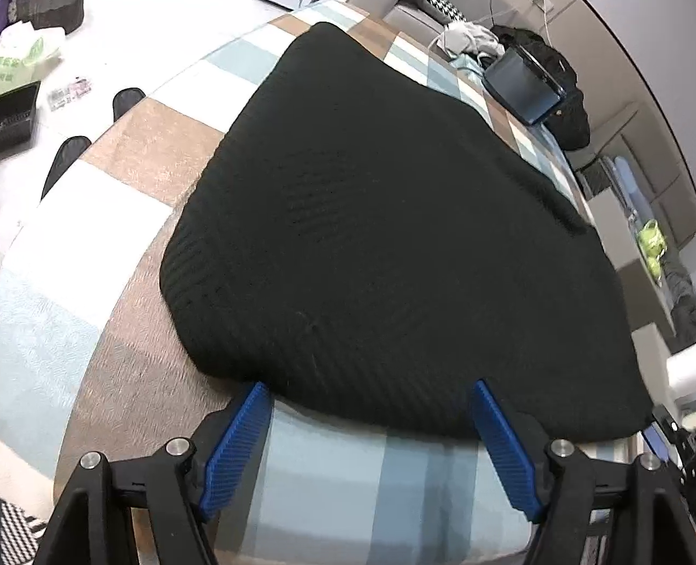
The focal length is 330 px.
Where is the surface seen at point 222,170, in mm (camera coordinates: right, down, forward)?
(-59, -53, 141)

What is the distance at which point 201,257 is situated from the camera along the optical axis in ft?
0.39

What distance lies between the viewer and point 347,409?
0.407 feet

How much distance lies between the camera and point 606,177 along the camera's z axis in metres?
1.92

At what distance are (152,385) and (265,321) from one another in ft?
0.17

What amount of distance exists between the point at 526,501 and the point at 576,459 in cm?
1.7

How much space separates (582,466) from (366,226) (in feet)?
0.47

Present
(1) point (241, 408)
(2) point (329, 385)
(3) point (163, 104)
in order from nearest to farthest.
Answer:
(1) point (241, 408) < (2) point (329, 385) < (3) point (163, 104)

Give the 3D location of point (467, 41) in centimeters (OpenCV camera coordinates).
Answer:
(54.2, -115.9, 118.1)

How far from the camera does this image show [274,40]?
10.74 inches

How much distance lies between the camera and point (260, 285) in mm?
124

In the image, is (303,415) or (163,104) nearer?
(303,415)

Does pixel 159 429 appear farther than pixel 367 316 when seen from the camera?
No

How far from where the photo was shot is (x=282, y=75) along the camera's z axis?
7.75 inches

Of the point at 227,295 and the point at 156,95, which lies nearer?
the point at 227,295

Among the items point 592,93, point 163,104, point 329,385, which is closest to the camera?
point 329,385

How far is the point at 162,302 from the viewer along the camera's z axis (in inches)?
4.67

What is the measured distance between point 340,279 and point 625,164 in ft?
9.72

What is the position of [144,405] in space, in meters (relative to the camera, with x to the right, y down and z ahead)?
(-0.075, 0.043, 0.097)

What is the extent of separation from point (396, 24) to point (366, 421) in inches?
68.76

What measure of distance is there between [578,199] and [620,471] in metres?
0.70

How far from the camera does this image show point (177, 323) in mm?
113

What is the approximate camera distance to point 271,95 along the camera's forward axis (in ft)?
0.59
